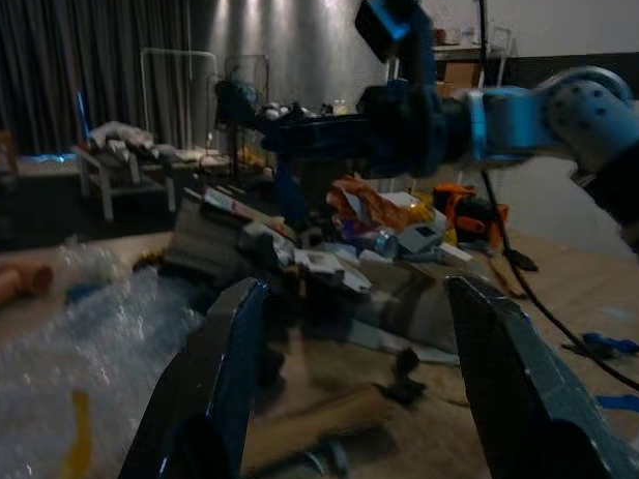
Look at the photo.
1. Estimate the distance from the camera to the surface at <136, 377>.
Seen from the camera, the surface at <136, 377> lies at a depth of 30.2 cm.
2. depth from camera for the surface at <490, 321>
From where the picture was taken, the surface at <490, 321> is about 8.4 cm away.
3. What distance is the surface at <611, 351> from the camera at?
The camera sees the surface at <611, 351> at a depth of 45.0 cm.
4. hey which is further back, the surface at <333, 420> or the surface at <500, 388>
From the camera's viewpoint, the farther of the surface at <333, 420> and the surface at <500, 388> is the surface at <333, 420>.
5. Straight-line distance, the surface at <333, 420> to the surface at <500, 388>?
A straight line from the surface at <333, 420> to the surface at <500, 388> would be 26.9 cm long.
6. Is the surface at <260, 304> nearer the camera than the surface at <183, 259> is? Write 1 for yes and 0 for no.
1
